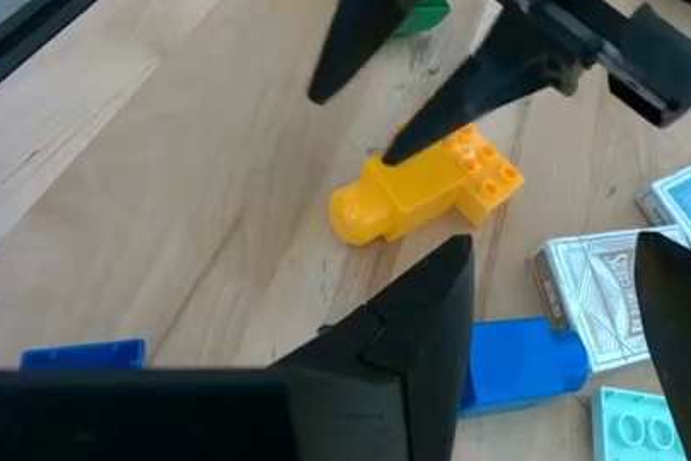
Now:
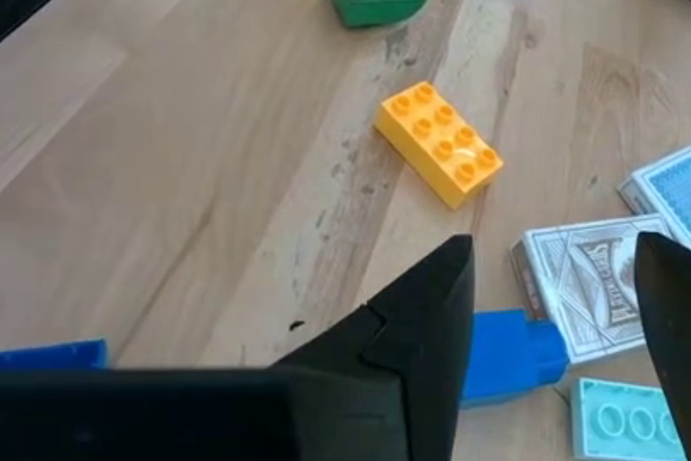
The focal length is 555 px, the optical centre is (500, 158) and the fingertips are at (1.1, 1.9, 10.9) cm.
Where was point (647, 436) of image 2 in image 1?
[666, 445]
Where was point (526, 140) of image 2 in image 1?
[546, 152]
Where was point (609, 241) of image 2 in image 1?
[629, 251]
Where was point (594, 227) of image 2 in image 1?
[613, 237]
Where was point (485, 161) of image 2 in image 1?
[506, 178]
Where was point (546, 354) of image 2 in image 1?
[568, 362]
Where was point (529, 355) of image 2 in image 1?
[550, 363]
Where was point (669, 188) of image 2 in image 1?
[687, 200]
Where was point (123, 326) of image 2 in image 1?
[159, 326]
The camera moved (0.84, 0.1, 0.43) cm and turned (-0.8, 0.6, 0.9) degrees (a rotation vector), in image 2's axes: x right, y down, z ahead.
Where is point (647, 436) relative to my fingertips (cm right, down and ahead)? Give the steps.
Same point in image 1: (666, 445)
Lens distortion: small
Without the rotation = (666, 445) rotated by (0.8, -0.6, -0.9) degrees = (663, 432)
Disparity in x = 663 - 647 = 16 px
Pixels from centre = 663 - 500 = 163 px
Depth = (focal length · move right - pixels from centre · move ahead) / disparity = (555 · 0.84 - 163 · 0.43) / 16 = (466.2 - 70.09) / 16 = 396.11 / 16 = 24.8 cm
Right of the camera = (x - centre x) · depth / focal length = (647 - 500) · 24.8 / 555 = 6.6 cm
Down from the camera = (y - centre y) · depth / focal length = (436 - 158) · 24.8 / 555 = 12.4 cm
From the fingertips = (right, down, depth) - fingertips = (6.6, 12.4, 24.8) - (1.1, 1.9, 10.9) = (5.5, 10.5, 13.9) cm
Would the fingertips close on that exact spot? no
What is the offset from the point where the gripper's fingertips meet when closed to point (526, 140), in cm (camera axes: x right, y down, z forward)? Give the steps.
Same point in image 1: (546, 152)
Lens distortion: small
Without the rotation = (546, 152) rotated by (0.8, -0.6, -0.9) degrees = (540, 144)
Disparity in x = 540 - 526 = 14 px
Pixels from centre = 540 - 500 = 40 px
Depth = (focal length · move right - pixels from centre · move ahead) / disparity = (555 · 0.84 - 40 · 0.43) / 14 = (466.2 - 17.2) / 14 = 449 / 14 = 32.1 cm
Right of the camera = (x - centre x) · depth / focal length = (526 - 500) · 32.1 / 555 = 1.5 cm
Down from the camera = (y - centre y) · depth / focal length = (140 - 158) · 32.1 / 555 = -1.0 cm
From the fingertips = (right, down, depth) - fingertips = (1.5, -1.0, 32.1) - (1.1, 1.9, 10.9) = (0.4, -2.9, 21.2) cm
Would the fingertips close on that exact spot? no
